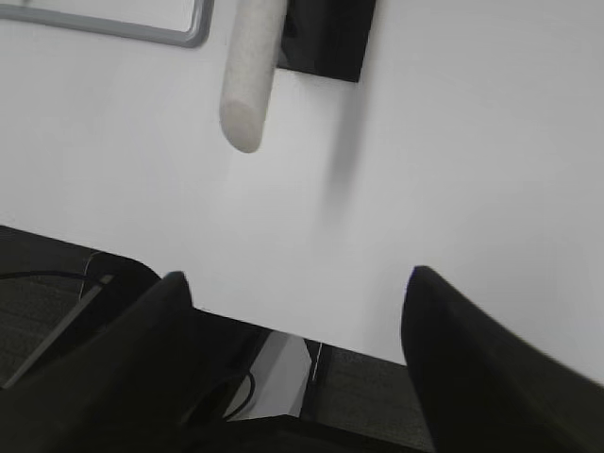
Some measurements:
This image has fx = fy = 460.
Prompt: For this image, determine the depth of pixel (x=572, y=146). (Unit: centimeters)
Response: around 31.0 cm

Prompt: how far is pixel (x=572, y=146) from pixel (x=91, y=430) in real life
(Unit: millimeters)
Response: around 329 mm

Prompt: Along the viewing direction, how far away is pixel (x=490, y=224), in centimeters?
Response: around 31.8 cm

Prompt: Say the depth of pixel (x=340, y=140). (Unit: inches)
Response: around 12.9 in

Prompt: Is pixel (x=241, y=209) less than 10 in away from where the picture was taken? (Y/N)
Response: N

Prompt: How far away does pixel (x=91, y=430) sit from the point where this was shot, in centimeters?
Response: around 6.5 cm

